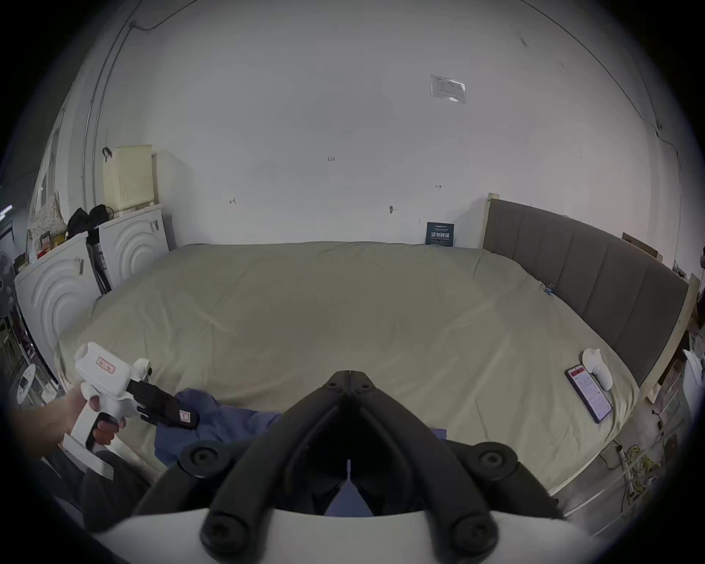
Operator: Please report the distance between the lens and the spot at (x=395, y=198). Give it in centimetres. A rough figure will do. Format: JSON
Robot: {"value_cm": 109}
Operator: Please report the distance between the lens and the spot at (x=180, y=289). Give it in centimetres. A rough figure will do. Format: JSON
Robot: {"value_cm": 59}
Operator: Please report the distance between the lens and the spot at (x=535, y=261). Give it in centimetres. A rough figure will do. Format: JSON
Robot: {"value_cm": 63}
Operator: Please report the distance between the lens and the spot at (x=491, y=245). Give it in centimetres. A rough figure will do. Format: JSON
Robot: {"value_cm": 98}
